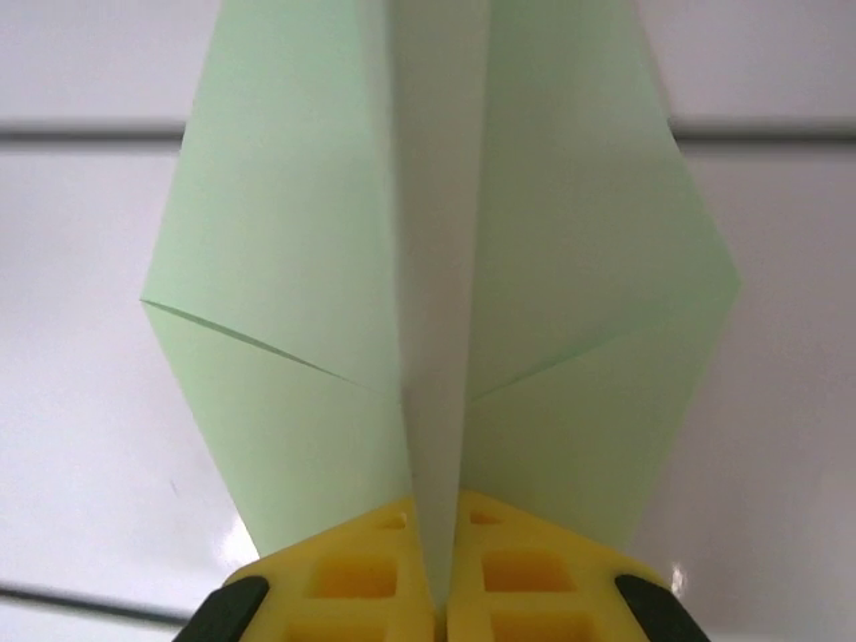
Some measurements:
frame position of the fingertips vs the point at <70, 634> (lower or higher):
Higher.
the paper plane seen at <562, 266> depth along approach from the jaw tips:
1.9 centimetres.
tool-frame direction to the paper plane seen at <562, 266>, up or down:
Up.
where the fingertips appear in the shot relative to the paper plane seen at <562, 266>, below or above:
Below.
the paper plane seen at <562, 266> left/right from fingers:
Right by 2.1 centimetres.
